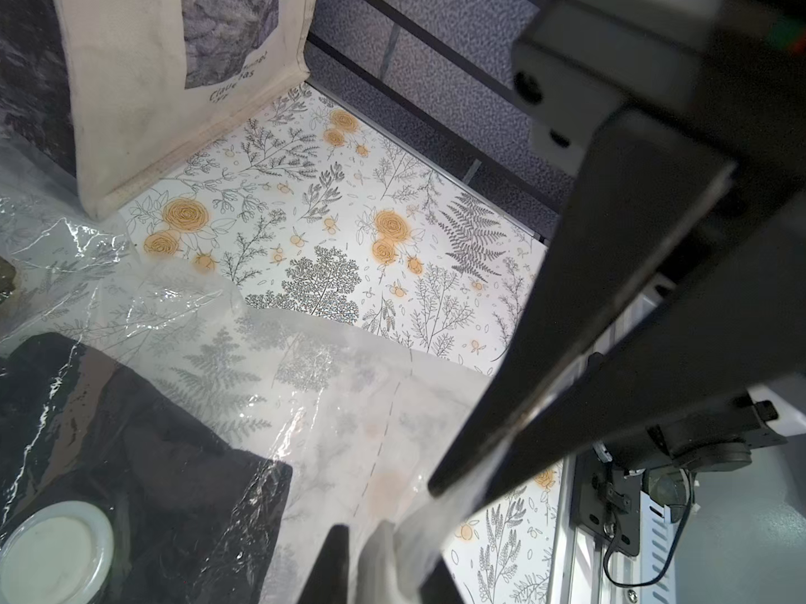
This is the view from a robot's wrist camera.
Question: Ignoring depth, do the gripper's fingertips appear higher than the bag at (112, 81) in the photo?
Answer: no

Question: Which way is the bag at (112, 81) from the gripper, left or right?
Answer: left

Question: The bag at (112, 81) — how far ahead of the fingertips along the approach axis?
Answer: 0.256 meters

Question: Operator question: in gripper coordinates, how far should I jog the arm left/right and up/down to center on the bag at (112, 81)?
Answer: 0.188 meters left / 0.115 meters up

